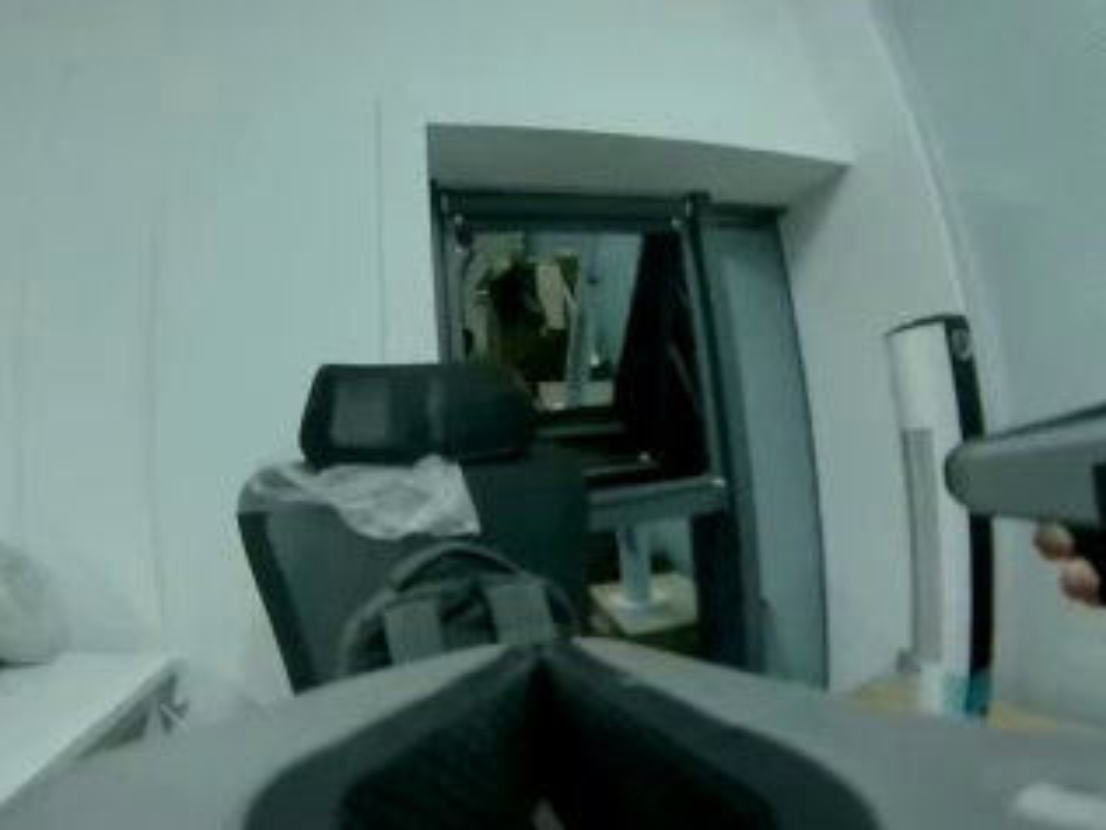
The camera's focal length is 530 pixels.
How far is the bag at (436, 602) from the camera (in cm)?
58.7
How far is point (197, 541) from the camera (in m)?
0.865
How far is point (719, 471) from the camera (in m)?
1.339
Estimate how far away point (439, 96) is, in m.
1.053
